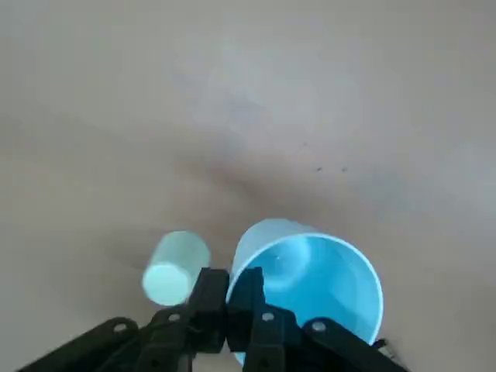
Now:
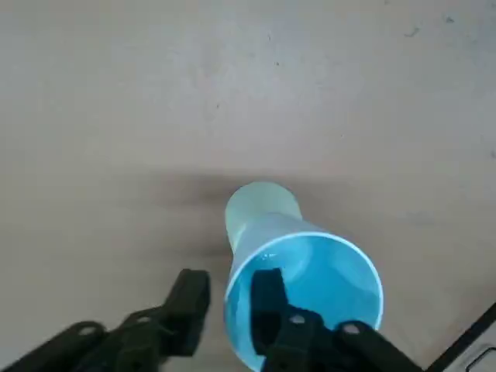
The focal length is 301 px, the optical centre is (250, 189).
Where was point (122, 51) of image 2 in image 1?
[121, 121]
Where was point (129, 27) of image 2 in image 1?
[130, 108]
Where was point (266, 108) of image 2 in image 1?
[205, 187]
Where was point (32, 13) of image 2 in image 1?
[71, 81]
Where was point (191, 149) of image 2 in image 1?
[147, 197]
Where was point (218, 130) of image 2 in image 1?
[169, 191]
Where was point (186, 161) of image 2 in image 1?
[142, 203]
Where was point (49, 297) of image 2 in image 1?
[24, 261]
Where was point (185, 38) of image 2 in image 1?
[164, 126]
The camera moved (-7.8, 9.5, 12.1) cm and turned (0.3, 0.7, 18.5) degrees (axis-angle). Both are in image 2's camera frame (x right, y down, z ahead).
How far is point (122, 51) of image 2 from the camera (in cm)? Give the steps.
Match in image 1: (121, 121)
Lens distortion: small
Corrected for the turn = (121, 121) rotated by (-0.3, -0.7, -18.5) degrees = (102, 167)
Shift in y = 167 - 51 = 116 px
Pixels from centre = 167 - 189 = -22 px
Depth = (focal length × move down - pixels from centre × move ahead) / shift = (301 × 9.5 - (-22) × 12.1) / 116 = (2859.5 - (-266.2)) / 116 = 3125.7 / 116 = 26.9 cm
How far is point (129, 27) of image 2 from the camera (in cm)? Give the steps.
Match in image 1: (130, 108)
Lens distortion: small
Corrected for the turn = (130, 108) rotated by (-0.3, -0.7, -18.5) degrees = (107, 152)
Shift in y = 152 - 27 = 125 px
Pixels from centre = 152 - 189 = -37 px
Depth = (focal length × move down - pixels from centre × move ahead) / shift = (301 × 9.5 - (-37) × 12.1) / 125 = (2859.5 - (-447.7)) / 125 = 3307.2 / 125 = 26.5 cm
